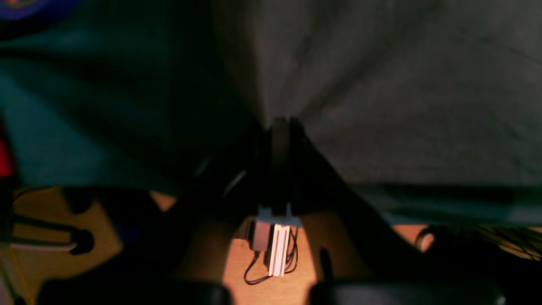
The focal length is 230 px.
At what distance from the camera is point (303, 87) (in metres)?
0.140

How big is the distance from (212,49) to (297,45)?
0.051 m

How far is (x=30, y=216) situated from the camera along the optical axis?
30.47 inches

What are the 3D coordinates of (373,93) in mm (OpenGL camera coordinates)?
(63, 39, -148)

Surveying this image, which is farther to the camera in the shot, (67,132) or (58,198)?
(58,198)

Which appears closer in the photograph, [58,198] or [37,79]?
[37,79]

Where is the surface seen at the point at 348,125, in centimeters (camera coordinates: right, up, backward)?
(4.6, 1.9, -14.6)

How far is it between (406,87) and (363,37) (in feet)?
0.142

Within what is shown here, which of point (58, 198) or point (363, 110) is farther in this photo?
point (58, 198)

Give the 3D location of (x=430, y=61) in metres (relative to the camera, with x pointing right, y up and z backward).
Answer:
(0.104, 0.063, -0.153)

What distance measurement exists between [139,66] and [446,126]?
0.642 feet

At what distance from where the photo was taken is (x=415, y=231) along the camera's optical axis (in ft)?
3.302

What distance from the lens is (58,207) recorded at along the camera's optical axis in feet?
2.579

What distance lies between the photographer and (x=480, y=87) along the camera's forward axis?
15.7 cm

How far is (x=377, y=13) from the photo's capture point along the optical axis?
14.8cm

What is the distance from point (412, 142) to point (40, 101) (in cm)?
21.9

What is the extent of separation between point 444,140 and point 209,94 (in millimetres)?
157

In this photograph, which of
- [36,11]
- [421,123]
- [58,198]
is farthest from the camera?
[58,198]

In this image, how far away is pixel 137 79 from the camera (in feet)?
0.412

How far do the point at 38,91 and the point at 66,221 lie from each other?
3.096ft

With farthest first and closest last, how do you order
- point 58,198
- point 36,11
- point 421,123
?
point 58,198
point 421,123
point 36,11

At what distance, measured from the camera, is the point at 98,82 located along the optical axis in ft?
0.399

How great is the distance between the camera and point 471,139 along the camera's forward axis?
0.519 feet
